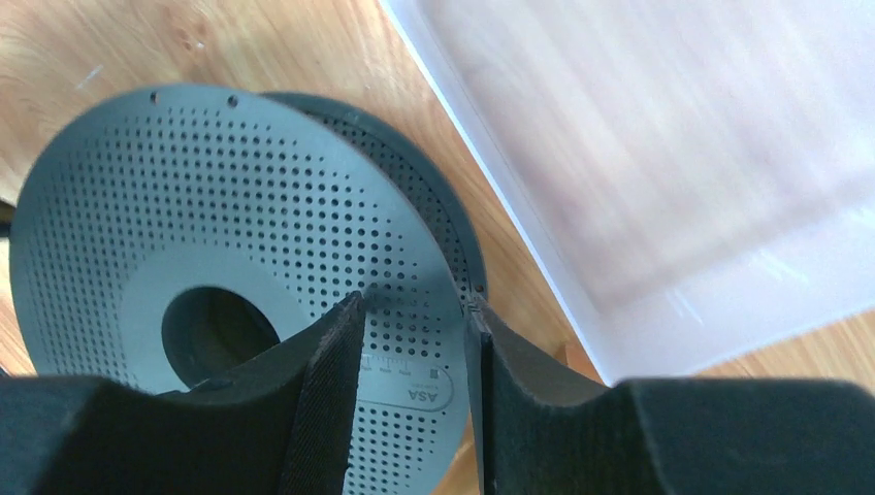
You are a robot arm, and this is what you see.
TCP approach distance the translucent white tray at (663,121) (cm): 7.1
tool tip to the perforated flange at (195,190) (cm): 8.6
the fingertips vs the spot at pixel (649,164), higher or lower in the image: lower
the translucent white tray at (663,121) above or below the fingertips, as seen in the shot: above
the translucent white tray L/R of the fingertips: right
